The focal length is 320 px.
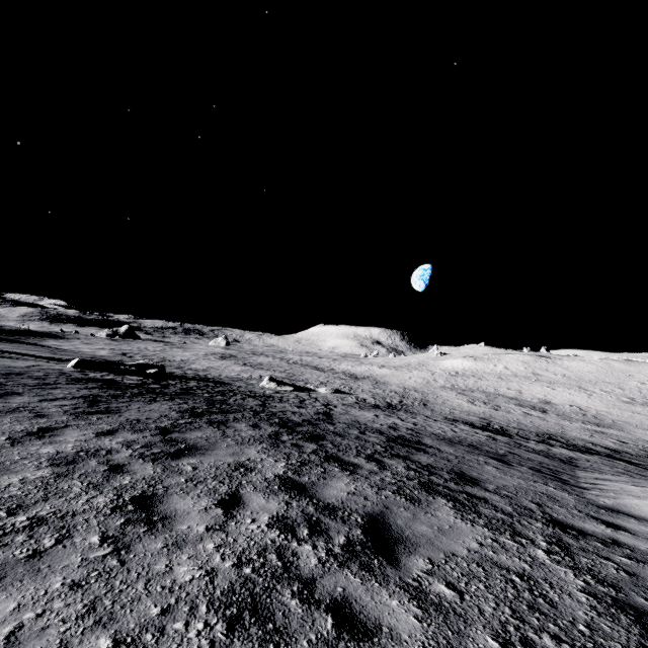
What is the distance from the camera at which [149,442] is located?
21.3 ft

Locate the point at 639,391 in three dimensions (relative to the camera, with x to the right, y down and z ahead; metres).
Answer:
(46.94, 10.02, 48.22)

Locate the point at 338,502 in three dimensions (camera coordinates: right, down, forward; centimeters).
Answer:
(21, 255, 462)

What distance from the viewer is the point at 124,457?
5.45m

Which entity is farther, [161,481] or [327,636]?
[161,481]

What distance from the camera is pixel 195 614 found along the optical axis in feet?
7.59

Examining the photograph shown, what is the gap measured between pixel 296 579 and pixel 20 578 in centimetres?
209

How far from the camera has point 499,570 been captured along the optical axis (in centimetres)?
330

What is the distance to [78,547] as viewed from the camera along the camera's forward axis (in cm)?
289

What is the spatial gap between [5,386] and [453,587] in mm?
13644

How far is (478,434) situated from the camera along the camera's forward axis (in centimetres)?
1886

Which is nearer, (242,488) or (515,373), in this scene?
(242,488)

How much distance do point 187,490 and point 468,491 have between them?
15.7ft

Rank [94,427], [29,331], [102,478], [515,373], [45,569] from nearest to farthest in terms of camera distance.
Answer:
[45,569] < [102,478] < [94,427] < [515,373] < [29,331]

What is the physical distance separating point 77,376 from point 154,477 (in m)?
14.7

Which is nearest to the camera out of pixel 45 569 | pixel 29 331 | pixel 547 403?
pixel 45 569

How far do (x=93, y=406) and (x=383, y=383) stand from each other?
47884 millimetres

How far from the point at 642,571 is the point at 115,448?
302 inches

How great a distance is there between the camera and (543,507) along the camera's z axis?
5516 millimetres

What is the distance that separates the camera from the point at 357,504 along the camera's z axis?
15.2 feet

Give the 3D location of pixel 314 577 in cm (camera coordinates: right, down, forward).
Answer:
(-9, 225, 287)

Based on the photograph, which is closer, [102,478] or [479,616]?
[479,616]

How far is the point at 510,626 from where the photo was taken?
8.29 ft
